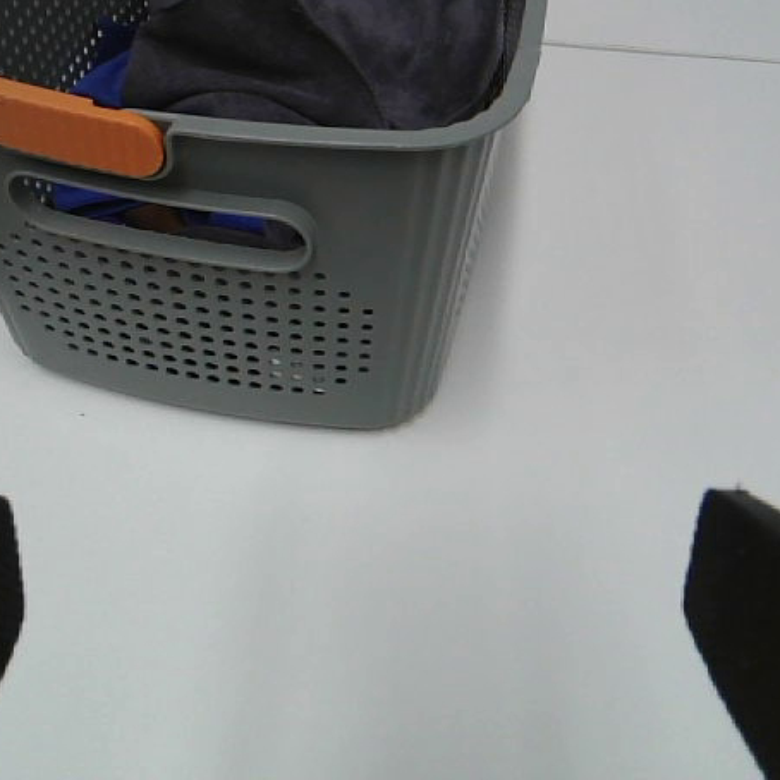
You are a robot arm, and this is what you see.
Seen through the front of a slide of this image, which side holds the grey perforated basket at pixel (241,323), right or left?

Left.

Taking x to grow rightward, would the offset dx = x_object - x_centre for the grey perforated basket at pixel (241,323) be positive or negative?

Negative.

